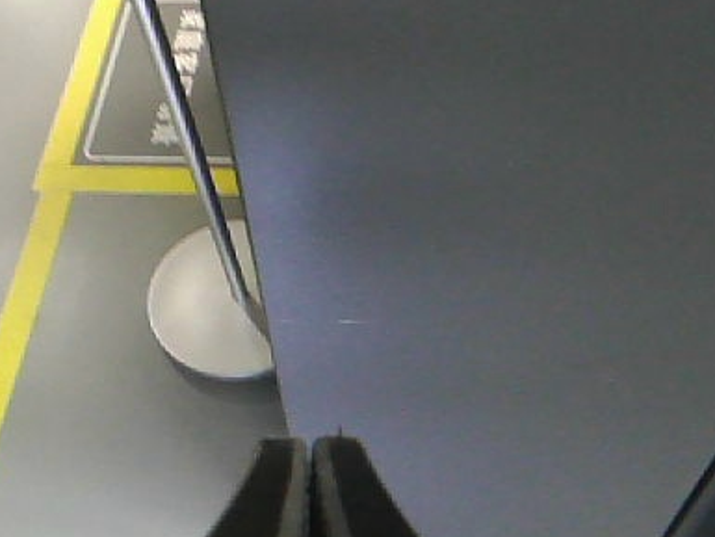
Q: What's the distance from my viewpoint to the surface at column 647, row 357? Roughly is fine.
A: 0.67 m.
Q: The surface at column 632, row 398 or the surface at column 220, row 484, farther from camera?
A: The surface at column 220, row 484.
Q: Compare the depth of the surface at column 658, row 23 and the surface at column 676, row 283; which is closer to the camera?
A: The surface at column 658, row 23.
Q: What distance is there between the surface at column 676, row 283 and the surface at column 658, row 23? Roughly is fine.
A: 0.21 m.
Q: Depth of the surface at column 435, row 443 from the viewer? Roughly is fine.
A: 0.79 m.
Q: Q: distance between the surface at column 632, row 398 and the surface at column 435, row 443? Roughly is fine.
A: 0.17 m.
